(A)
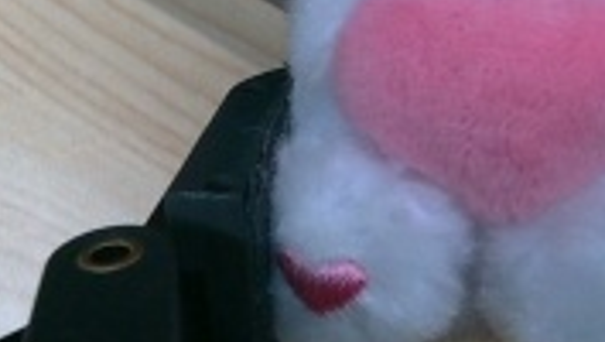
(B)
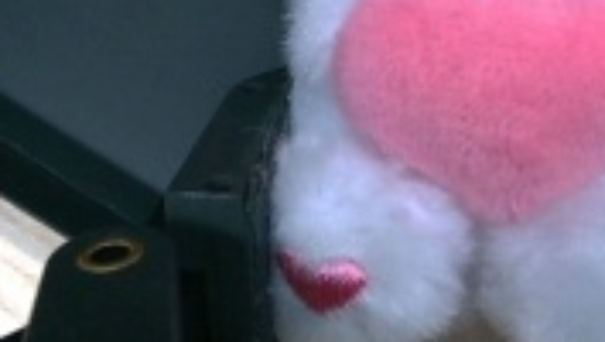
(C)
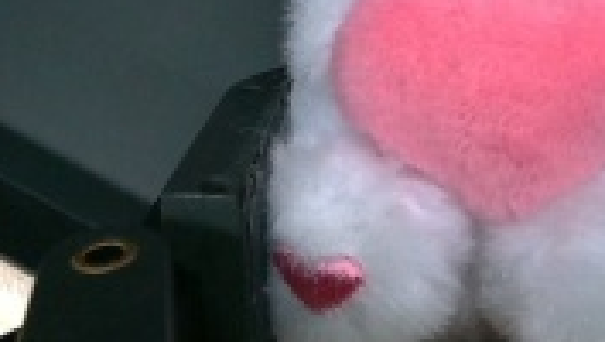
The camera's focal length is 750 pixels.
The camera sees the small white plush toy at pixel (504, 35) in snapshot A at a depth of 5.8 cm.
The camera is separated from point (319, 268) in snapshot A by 7.0 cm.
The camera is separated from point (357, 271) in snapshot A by 6.8 cm.
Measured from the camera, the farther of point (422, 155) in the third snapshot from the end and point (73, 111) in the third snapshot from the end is point (73, 111) in the third snapshot from the end.
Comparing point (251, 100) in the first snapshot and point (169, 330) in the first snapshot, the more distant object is point (251, 100) in the first snapshot.
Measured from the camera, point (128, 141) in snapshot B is 15.8 cm away.
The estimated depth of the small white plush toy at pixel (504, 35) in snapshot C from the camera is 5.9 cm.
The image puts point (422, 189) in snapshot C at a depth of 6.6 cm.
